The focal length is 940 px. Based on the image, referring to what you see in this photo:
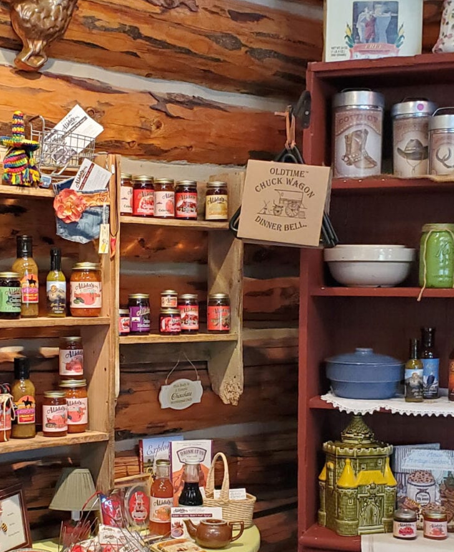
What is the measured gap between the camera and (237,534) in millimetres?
2551

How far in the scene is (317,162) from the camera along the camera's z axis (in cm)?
271

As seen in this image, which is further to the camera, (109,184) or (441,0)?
(441,0)

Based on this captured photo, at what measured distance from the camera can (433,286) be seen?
258 centimetres

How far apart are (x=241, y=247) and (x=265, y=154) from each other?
1.61ft

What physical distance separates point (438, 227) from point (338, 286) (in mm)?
344

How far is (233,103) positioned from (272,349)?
810 mm

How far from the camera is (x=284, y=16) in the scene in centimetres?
314

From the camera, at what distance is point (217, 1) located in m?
3.00

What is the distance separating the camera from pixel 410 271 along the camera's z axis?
9.38ft

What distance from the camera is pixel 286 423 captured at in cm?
320

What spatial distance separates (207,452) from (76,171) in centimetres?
88

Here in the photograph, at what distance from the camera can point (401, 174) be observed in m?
2.63

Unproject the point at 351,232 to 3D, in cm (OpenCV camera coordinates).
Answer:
(39, -14, 294)

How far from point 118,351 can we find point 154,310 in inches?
12.2

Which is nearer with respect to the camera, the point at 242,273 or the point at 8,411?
the point at 8,411

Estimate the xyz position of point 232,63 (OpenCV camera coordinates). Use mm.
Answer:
(19, -668, 3042)

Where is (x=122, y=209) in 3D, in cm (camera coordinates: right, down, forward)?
(-29, -18, 262)

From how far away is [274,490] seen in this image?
316 cm

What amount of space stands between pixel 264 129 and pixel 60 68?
739 mm
